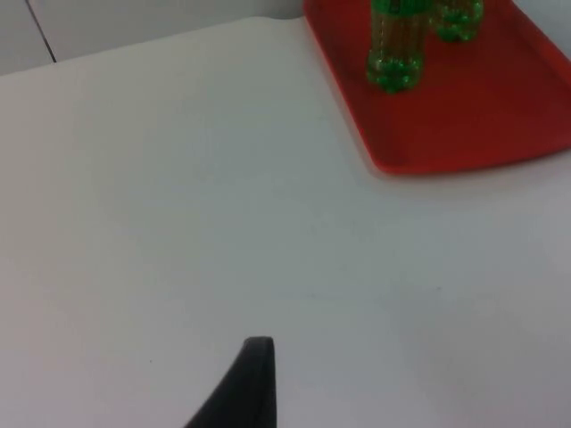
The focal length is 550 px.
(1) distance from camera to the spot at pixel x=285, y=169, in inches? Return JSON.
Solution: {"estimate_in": 21.9}
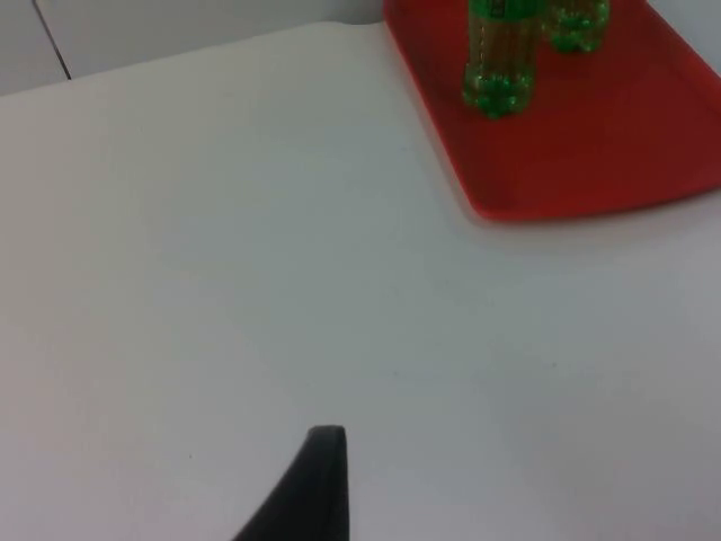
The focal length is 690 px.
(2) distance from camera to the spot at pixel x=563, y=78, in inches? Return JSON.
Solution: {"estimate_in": 25.6}
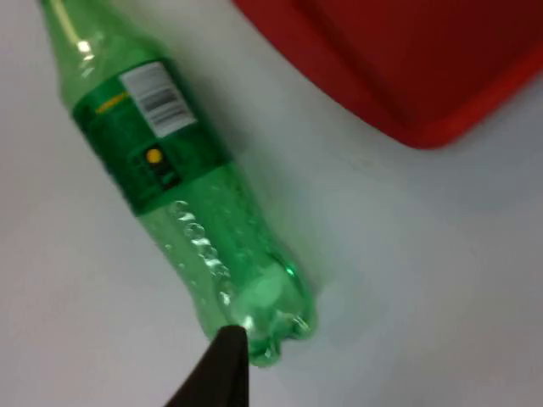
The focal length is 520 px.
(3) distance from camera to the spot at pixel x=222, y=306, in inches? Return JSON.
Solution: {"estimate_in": 10.3}
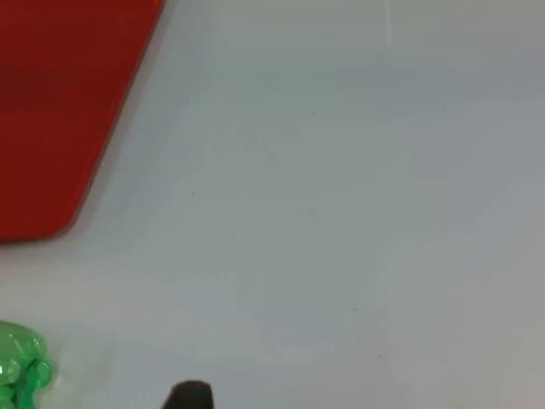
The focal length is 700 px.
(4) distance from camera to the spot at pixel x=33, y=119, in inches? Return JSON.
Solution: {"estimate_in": 23.1}
